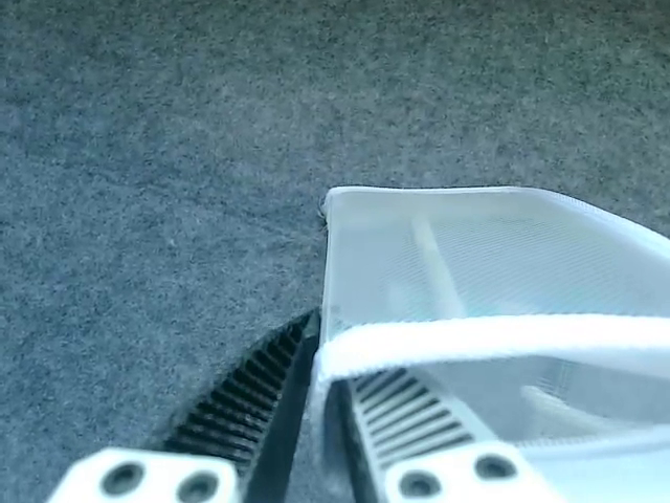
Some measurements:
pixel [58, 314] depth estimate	29cm.
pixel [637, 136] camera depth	29cm.
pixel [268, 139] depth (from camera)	31cm.
